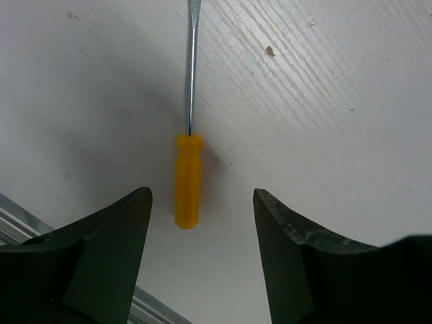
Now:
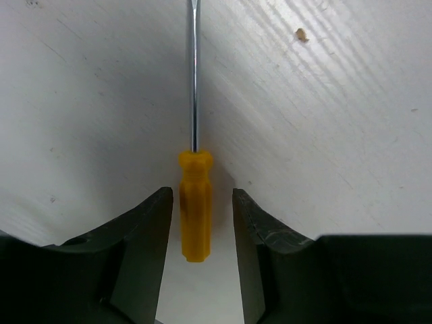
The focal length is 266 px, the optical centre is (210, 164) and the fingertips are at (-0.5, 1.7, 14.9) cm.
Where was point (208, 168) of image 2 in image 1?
[199, 148]
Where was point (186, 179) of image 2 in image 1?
[182, 156]
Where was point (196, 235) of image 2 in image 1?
[187, 205]
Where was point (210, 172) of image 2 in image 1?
[200, 152]
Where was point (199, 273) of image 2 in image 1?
[187, 242]
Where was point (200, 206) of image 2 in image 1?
[192, 180]
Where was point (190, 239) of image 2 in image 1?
[182, 208]
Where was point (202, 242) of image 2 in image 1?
[192, 211]
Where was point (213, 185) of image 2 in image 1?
[202, 164]
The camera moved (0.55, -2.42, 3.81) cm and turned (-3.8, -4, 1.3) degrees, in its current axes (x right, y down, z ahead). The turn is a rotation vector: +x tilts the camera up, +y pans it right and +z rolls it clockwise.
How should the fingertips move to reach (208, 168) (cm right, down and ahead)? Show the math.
Same point in image 1: (199, 148)
Lens distortion: small
With the camera's turn undone = (199, 148) rotated by (3.8, 4, -1.3) degrees = (217, 130)
Disparity in y = 130 - 168 = -38 px
Pixels from centre = 130 - 164 = -34 px
Depth = (focal length * move down - pixels from centre * move ahead) / disparity = (266 * (-2.42) - (-34) * 3.81) / (-38) = (-643.72 - (-129.54)) / (-38) = -514.18 / (-38) = 13.5 cm
Right of the camera = (x - centre x) * depth / focal length = (208 - 210) * 13.5 / 266 = -0.1 cm
Down from the camera = (y - centre y) * depth / focal length = (168 - 164) * 13.5 / 266 = 0.2 cm
Offset = (right, down, depth) - fingertips = (-0.1, 0.2, 13.5) - (-0.5, 1.7, 14.9) = (0.4, -1.5, -1.4) cm
If I closed now, would that point be between the fingertips? no
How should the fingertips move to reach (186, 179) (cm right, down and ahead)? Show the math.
Same point in image 1: (182, 156)
Lens distortion: small
With the camera's turn undone = (182, 156) rotated by (3.8, 4, -1.3) degrees = (200, 139)
Disparity in y = 139 - 179 = -40 px
Pixels from centre = 139 - 164 = -25 px
Depth = (focal length * move down - pixels from centre * move ahead) / disparity = (266 * (-2.42) - (-25) * 3.81) / (-40) = (-643.72 - (-95.25)) / (-40) = -548.47 / (-40) = 13.7 cm
Right of the camera = (x - centre x) * depth / focal length = (186 - 210) * 13.7 / 266 = -1.2 cm
Down from the camera = (y - centre y) * depth / focal length = (179 - 164) * 13.7 / 266 = 0.8 cm
Offset = (right, down, depth) - fingertips = (-1.2, 0.8, 13.7) - (-0.5, 1.7, 14.9) = (-0.7, -0.9, -1.2) cm
If I closed now, would that point be between the fingertips? maybe
